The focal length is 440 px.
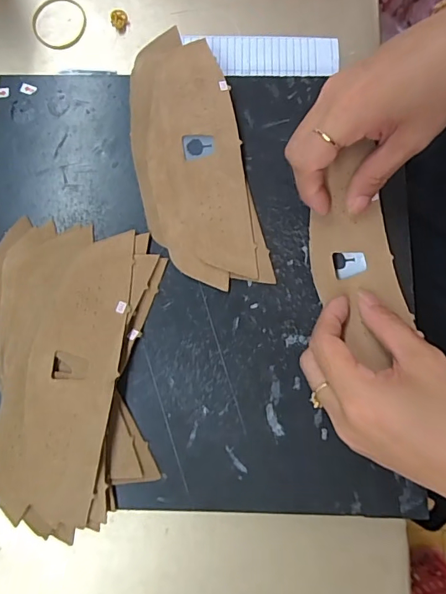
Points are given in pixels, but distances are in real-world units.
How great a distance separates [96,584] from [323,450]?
6.86 inches

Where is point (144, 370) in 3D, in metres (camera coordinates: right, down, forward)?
(-0.053, 0.049, 0.302)

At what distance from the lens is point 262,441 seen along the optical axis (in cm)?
30.4

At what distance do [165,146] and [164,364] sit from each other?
0.149 m

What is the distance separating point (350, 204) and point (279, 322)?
9.1cm

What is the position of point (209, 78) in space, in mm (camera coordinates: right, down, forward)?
(-9, -159, 304)

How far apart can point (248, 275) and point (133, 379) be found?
104mm

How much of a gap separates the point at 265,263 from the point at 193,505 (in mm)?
163

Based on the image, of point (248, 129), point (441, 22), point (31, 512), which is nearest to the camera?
point (441, 22)

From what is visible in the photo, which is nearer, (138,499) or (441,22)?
(441,22)

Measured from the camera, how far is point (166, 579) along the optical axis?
315mm

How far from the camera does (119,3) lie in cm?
34.1

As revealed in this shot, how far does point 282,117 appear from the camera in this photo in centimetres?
31.7

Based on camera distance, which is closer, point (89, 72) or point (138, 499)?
point (138, 499)

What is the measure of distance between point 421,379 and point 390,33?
3.207 ft

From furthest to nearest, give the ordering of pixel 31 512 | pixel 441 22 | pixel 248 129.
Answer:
pixel 248 129 → pixel 31 512 → pixel 441 22

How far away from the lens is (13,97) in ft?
1.013

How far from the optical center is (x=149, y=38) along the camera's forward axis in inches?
13.35

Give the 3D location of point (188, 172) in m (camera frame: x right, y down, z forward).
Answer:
(-0.024, -0.087, 0.297)

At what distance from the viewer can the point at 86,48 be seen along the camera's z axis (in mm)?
338

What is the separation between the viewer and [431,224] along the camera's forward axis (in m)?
0.336

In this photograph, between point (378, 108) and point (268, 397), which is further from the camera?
point (268, 397)

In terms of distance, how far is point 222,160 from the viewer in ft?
0.981
